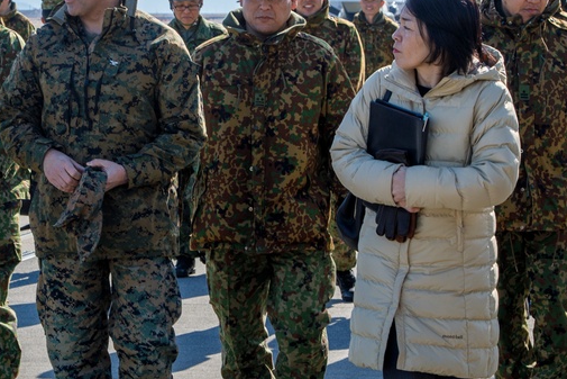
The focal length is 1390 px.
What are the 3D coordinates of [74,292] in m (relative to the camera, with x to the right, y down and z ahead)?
(-0.77, 0.38, 5.10)

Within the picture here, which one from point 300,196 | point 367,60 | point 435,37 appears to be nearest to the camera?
point 435,37

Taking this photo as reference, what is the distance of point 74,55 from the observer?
5139 mm

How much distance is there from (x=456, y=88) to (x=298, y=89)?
52.9 inches

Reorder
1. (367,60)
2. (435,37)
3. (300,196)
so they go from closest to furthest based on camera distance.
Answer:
1. (435,37)
2. (300,196)
3. (367,60)

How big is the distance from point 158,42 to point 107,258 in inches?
32.4

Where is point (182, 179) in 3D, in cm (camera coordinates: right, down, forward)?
(-72, -7, 986)

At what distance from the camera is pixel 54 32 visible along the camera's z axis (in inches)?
205

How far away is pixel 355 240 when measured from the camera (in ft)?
15.5

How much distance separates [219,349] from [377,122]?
3333 mm

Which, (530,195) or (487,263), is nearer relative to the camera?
(487,263)

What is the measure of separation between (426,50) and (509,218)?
4.91ft

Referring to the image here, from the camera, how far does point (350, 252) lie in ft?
29.5

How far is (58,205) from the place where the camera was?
201 inches

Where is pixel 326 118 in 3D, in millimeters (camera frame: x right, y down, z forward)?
(179, -298, 5889)

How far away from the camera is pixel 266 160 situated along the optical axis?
583cm

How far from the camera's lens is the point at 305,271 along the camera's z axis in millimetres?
5820

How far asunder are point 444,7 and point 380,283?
3.06 ft

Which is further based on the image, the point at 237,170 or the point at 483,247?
the point at 237,170

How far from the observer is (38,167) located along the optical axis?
506 centimetres

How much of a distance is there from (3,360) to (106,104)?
1569mm

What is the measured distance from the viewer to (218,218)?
5.84 metres

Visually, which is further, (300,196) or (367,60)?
(367,60)
